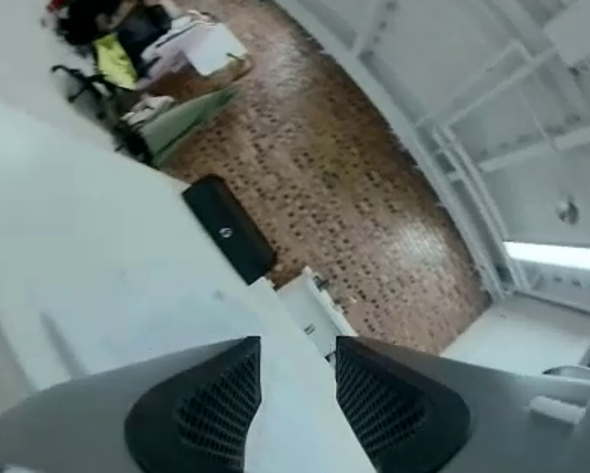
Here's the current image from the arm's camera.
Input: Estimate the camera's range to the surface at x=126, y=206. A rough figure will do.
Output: 24 centimetres.
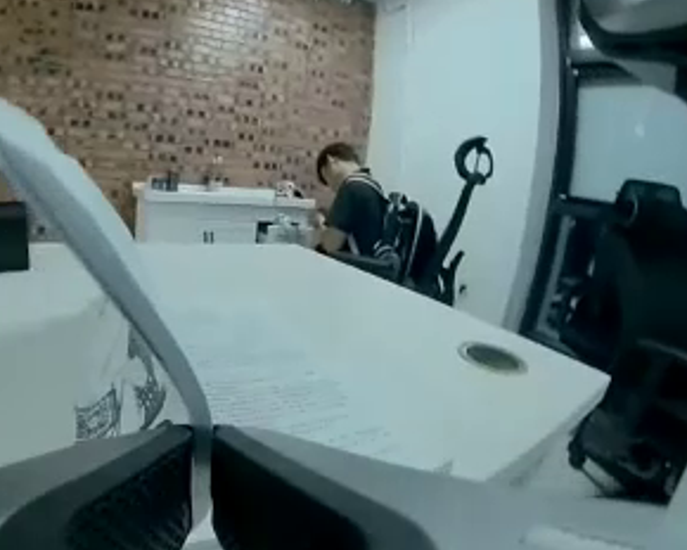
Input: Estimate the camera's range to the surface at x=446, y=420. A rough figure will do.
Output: 24 centimetres.
